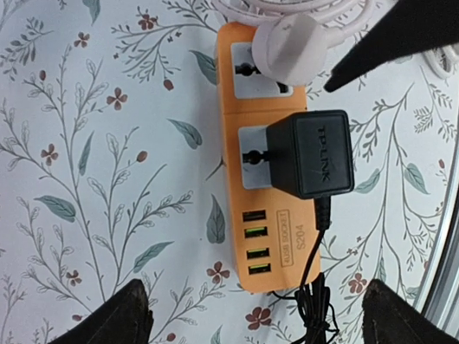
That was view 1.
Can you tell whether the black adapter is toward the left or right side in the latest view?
right
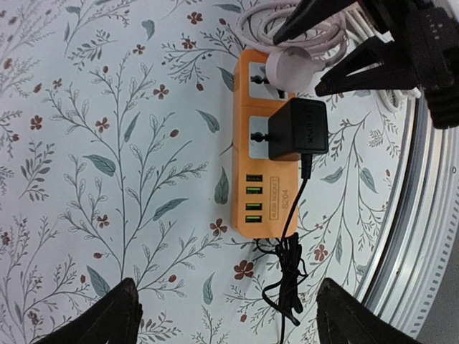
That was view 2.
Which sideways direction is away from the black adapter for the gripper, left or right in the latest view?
left
